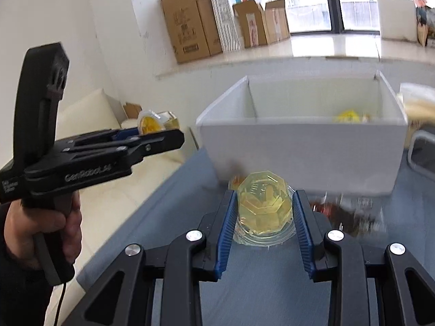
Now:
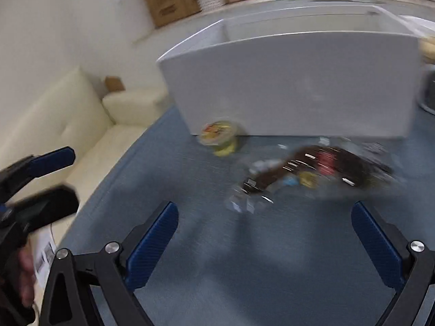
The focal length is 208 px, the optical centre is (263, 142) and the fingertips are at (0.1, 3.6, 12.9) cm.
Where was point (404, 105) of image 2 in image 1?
[390, 171]
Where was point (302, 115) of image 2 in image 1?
[309, 176]
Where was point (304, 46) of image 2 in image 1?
[315, 130]
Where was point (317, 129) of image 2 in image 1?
[321, 187]
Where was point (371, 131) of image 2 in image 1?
[363, 189]
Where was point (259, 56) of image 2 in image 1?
[280, 134]
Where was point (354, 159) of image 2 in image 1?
[347, 213]
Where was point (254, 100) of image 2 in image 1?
[273, 162]
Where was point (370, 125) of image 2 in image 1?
[362, 185]
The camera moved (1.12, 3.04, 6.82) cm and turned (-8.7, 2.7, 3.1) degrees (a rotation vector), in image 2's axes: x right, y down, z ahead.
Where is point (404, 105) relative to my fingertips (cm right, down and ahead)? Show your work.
Match in image 1: (390, 171)
Lens distortion: too large to triangulate
Depth ~ 17.5 cm
Right of the camera ~ 14.5 cm
Down from the camera ~ -3.8 cm
Offset = (right, down, depth) - fingertips = (14.5, -3.8, 17.5) - (0.1, 3.6, 12.9) = (14.4, -7.4, 4.6) cm
Between the fingers? no
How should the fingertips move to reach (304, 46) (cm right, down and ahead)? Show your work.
Match in image 1: (315, 130)
Lens distortion: too large to triangulate
Depth ~ 16.5 cm
Right of the camera ~ 3.6 cm
Down from the camera ~ -8.3 cm
Offset = (right, down, depth) - fingertips = (3.6, -8.3, 16.5) - (0.1, 3.6, 12.9) = (3.5, -11.9, 3.6) cm
Between the fingers? no
